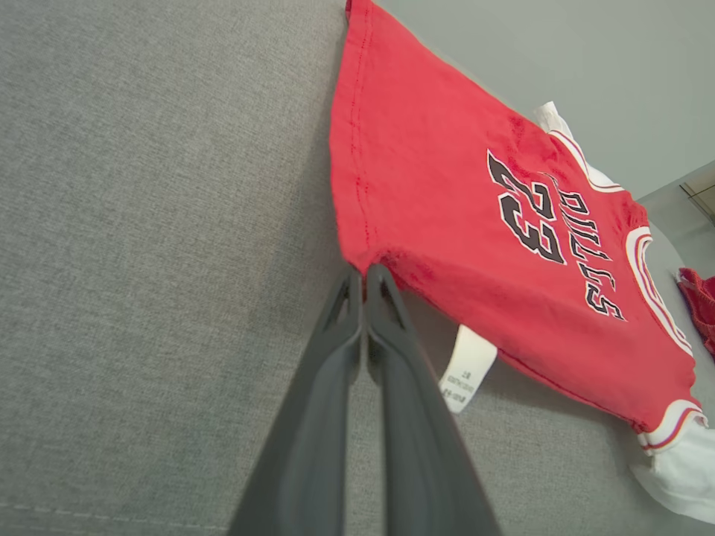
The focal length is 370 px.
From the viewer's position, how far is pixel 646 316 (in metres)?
0.344

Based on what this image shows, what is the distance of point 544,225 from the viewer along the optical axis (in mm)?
293

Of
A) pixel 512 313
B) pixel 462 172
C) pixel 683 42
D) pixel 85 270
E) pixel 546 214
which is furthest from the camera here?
pixel 683 42

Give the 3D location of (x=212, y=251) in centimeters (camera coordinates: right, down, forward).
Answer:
(-6.1, -0.7, 15.3)

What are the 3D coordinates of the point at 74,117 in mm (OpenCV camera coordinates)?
(-115, -61, 141)

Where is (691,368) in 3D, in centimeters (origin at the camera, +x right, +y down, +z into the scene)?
(33.0, 10.0, 35.3)

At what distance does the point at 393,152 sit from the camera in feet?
0.727

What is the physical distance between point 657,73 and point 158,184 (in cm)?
88.6

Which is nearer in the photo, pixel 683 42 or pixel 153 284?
pixel 153 284

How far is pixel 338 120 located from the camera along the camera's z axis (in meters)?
0.199

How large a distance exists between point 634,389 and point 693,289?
0.319 metres

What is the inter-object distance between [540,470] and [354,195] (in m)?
0.204

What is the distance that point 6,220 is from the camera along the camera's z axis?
120 mm

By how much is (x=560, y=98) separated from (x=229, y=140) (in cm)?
77.2

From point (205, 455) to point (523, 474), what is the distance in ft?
0.604

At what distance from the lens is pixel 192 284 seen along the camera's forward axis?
0.146 meters

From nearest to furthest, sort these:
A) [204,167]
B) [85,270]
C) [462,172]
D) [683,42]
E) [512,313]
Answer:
[85,270] < [204,167] < [512,313] < [462,172] < [683,42]

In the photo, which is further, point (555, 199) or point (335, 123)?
point (555, 199)

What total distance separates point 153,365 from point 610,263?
380 mm

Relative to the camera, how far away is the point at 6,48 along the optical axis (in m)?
0.136

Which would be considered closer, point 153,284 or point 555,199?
point 153,284

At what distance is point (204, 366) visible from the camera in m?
0.143

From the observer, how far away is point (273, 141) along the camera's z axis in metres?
0.186
